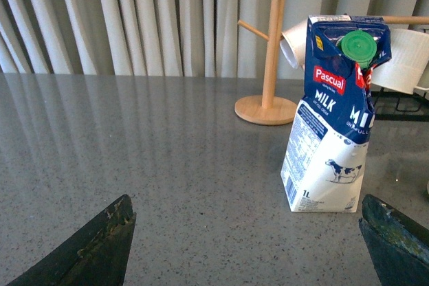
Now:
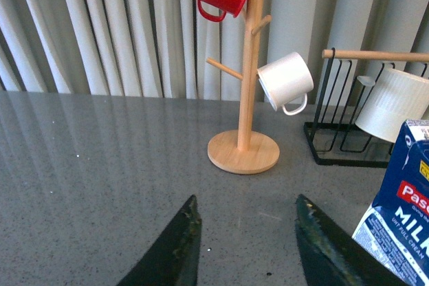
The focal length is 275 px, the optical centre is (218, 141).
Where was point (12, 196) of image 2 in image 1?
[69, 143]
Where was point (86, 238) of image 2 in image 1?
[144, 167]
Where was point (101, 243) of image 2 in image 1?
[158, 170]
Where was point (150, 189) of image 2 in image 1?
[190, 136]
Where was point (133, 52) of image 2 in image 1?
[157, 32]
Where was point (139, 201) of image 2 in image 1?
[183, 144]
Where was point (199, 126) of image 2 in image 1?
[221, 95]
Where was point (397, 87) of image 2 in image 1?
[402, 42]
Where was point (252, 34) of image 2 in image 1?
out of view
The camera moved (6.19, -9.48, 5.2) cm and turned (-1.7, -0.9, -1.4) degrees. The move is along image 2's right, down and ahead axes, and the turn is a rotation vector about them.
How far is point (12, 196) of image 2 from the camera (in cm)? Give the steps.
Match in image 1: (69, 143)
Lens distortion: small
Corrected for the turn = (69, 143) rotated by (1.7, 0.9, 1.4) degrees = (75, 131)
Parallax in y = 131 - 196 = -65 px
Pixels from centre = 131 - 141 = -10 px
Depth = (focal length × move down - pixels from centre × move ahead) / parallax = (275 × (-9.48) - (-10) × 5.2) / (-65) = (-2607 - (-52)) / (-65) = -2555 / (-65) = 39.3 cm
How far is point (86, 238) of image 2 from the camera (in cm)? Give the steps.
Match in image 1: (144, 167)
Lens distortion: small
Corrected for the turn = (144, 167) rotated by (1.7, 0.9, 1.4) degrees = (148, 157)
Parallax in y = 157 - 238 = -81 px
Pixels from centre = 157 - 141 = 16 px
Depth = (focal length × move down - pixels from centre × move ahead) / parallax = (275 × (-9.48) - 16 × 5.2) / (-81) = (-2607 - 83.2) / (-81) = -2690.2 / (-81) = 33.2 cm
